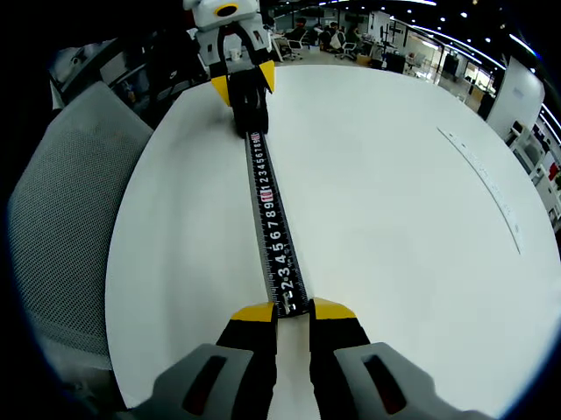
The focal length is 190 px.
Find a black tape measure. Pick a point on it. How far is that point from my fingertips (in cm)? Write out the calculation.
Where the fingertips would meet: pixel (292, 299), depth ≈ 12.5 cm
Black tape measure: pixel (281, 270), depth ≈ 12.5 cm
Forward = object depth − fingertip depth = 12.5 − 12.5 = 0.0 cm
Right of the fingertips ≈ -0.7 cm
Down from the fingertips ≈ -2.3 cm
Straight-line distance = √(forward² + right² + down²) = √(0.0² + (-0.7)² + (-2.3)²) = 2.4 cm
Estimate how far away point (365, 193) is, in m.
0.176
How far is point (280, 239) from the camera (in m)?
0.139
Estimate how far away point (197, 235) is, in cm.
15.9
